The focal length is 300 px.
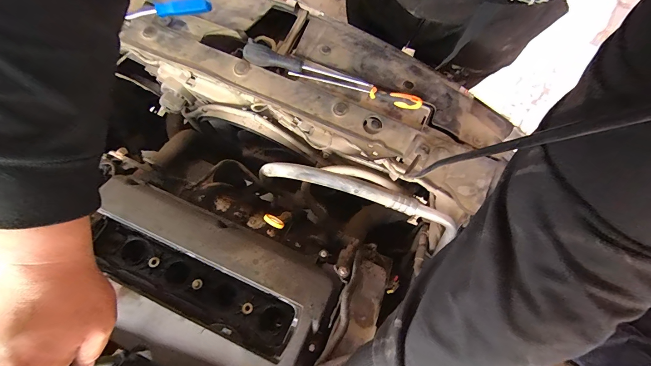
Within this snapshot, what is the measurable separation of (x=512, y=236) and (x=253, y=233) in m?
0.365

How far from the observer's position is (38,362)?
0.235 m

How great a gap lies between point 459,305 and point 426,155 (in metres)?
0.269

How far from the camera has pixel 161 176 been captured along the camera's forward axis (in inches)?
22.86

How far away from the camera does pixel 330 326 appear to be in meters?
0.419

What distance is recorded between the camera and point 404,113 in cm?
50.8

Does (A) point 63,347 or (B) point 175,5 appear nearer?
(A) point 63,347

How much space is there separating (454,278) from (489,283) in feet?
0.114

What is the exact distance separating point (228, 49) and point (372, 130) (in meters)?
0.320

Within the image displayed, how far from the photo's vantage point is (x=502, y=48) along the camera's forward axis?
0.574 meters

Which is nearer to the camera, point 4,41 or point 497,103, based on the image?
point 4,41

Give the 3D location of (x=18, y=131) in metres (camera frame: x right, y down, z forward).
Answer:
(-0.220, -0.037, 0.218)

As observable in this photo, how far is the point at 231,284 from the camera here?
48.8 centimetres

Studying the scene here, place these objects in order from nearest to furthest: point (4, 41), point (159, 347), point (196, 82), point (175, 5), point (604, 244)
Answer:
point (604, 244) → point (4, 41) → point (159, 347) → point (175, 5) → point (196, 82)

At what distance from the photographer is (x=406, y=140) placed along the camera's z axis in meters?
0.487

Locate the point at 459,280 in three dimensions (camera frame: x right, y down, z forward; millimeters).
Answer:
(115, 84, 259)

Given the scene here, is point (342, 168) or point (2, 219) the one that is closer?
point (2, 219)

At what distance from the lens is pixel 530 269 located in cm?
21.7

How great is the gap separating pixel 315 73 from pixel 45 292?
0.435 meters

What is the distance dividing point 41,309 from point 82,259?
1.73 inches

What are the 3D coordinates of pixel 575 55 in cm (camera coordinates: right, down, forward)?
(118.4, -60.4, 143.5)

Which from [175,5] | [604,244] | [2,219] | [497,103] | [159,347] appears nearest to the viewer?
[604,244]

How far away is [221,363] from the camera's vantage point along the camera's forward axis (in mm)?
393
